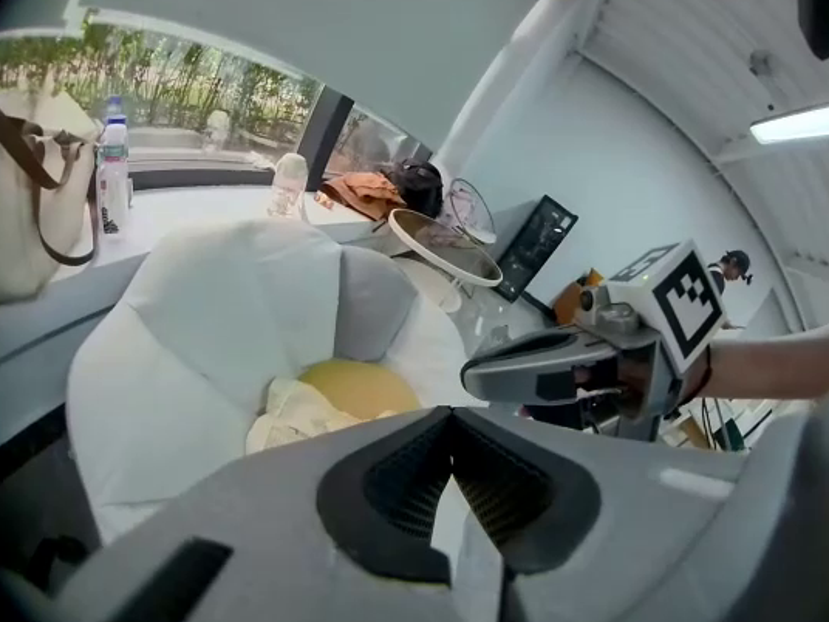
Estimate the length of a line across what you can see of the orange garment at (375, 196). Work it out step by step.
Real span ≈ 30.5 cm
Opposite edges: (338, 176), (396, 207)
Apparent span = √((396 − 338)² + (207 − 176)²) = 66 px
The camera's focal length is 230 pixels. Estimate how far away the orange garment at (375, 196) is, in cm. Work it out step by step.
Depth = focal length × real span ÷ apparent span = 230 × 30.5 ÷ 66 = 106.3 cm
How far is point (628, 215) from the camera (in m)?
2.145
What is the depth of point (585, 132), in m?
2.000
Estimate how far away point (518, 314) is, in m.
2.214
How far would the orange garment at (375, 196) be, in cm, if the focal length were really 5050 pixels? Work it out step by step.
Depth = focal length × real span ÷ apparent span = 5050 × 30.5 ÷ 66 = 2333.7 cm
